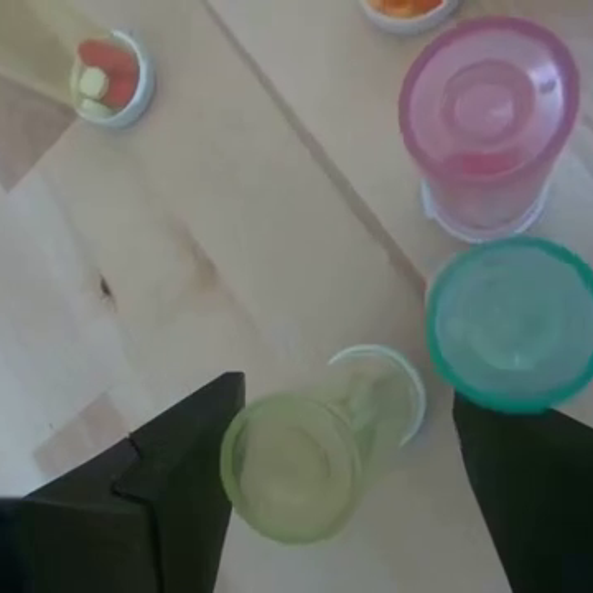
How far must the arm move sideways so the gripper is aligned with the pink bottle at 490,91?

1.4cm to the right.

